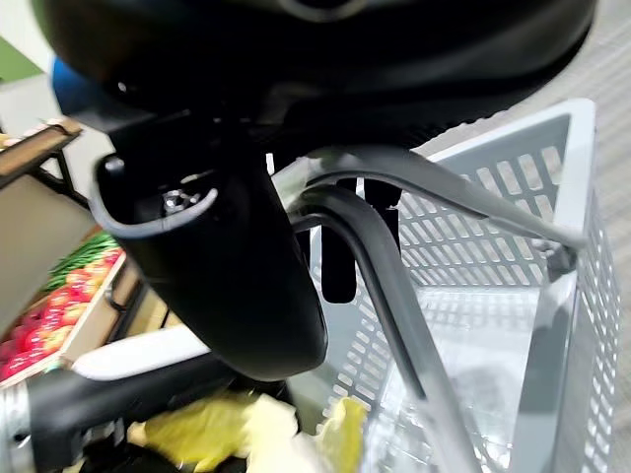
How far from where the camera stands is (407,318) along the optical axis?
3.64 inches

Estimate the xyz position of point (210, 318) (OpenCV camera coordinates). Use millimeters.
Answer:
(-23, 16, 64)

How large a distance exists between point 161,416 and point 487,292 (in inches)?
14.47

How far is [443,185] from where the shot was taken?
9.4cm

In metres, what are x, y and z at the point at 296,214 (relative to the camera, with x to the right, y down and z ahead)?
(-0.005, -0.008, 0.078)

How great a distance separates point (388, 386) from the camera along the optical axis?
1.233 ft

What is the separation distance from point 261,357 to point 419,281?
397 millimetres

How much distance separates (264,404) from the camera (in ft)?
0.671

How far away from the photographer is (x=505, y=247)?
12.71 inches

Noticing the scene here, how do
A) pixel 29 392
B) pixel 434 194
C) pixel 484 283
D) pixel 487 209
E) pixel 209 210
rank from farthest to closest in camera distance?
pixel 484 283 > pixel 29 392 > pixel 487 209 > pixel 434 194 > pixel 209 210

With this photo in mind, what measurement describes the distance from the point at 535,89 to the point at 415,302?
0.202 ft

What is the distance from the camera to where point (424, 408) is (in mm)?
100

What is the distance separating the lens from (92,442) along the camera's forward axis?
15.9cm

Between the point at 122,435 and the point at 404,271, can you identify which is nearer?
the point at 404,271

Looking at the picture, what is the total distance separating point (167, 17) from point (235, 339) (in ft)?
0.194

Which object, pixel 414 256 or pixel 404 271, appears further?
pixel 414 256

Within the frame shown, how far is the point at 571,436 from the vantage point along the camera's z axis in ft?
0.507

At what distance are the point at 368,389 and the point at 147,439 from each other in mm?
262

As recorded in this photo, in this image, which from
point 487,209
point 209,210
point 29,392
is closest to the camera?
point 209,210

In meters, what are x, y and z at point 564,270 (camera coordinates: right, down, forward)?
(0.142, 0.014, 0.170)

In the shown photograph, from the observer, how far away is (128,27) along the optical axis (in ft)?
0.124

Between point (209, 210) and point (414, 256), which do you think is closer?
point (209, 210)
